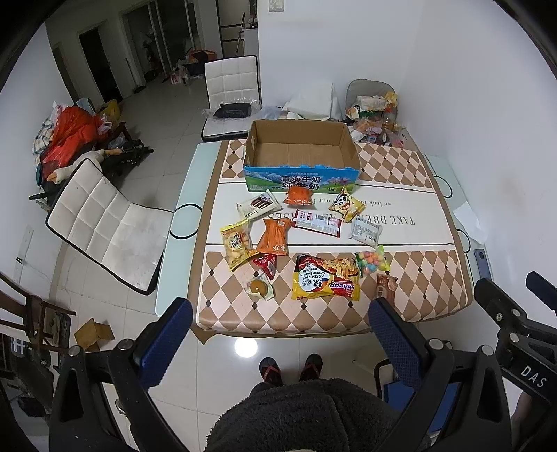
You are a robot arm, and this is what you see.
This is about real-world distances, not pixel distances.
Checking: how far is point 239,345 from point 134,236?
Somewhere around 79.9cm.
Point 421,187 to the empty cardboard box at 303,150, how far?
Roughly 46.8cm in a straight line.
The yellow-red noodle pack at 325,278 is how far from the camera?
The camera is 47.7cm from the yellow-red noodle pack at 325,278.
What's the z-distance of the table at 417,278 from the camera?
It's about 50.7cm away.
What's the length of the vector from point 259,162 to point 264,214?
It comes to 20.6cm.
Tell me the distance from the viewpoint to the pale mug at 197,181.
There isn't a pale mug in this view.
